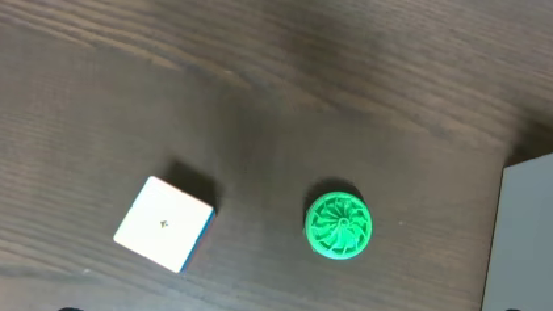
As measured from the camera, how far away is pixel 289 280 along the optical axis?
0.336 meters

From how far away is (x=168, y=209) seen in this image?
28.9 cm

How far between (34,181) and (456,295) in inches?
13.92

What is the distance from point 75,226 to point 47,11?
0.184 meters

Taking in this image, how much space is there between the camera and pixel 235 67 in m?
0.372

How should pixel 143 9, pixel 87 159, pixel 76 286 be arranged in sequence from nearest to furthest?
pixel 76 286
pixel 87 159
pixel 143 9

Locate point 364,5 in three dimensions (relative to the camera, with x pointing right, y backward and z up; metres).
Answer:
(0.081, -0.399, 0.137)

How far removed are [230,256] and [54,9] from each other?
25.5 centimetres

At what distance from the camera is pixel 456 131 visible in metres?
0.380

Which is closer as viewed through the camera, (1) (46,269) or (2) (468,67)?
(1) (46,269)

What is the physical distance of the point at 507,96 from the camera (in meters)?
0.394

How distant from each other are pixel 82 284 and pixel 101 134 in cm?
11.8

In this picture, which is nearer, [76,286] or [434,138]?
[76,286]

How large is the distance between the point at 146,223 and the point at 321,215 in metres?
0.128

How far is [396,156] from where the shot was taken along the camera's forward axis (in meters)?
0.369

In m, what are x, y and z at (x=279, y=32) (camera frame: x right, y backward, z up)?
(0.002, -0.384, 0.109)

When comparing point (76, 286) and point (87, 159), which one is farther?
point (87, 159)

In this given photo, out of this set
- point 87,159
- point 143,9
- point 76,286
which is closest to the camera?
point 76,286

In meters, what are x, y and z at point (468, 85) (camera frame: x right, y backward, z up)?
(0.176, -0.392, 0.064)

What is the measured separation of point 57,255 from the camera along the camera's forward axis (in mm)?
323

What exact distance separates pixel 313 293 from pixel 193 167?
0.461 ft

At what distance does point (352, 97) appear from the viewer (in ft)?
1.237

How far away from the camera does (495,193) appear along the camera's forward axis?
1.218 feet
